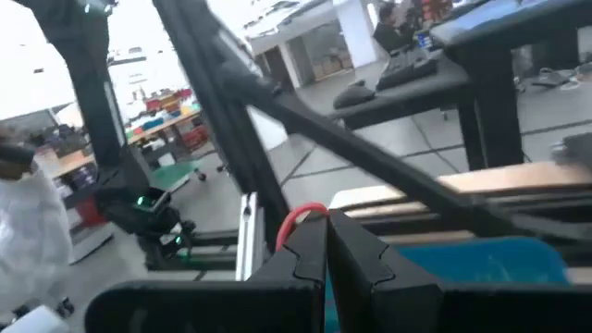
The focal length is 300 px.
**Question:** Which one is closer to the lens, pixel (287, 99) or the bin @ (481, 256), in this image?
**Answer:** bin @ (481, 256)

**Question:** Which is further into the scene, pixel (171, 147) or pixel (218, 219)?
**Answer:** pixel (171, 147)

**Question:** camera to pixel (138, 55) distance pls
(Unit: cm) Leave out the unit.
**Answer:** 392

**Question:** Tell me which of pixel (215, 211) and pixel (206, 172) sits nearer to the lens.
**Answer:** pixel (215, 211)

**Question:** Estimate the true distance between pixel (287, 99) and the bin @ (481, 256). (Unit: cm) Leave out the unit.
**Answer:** 19

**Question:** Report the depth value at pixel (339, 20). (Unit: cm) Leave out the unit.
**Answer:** 434

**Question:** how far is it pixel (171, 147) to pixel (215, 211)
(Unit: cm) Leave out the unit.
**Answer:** 163

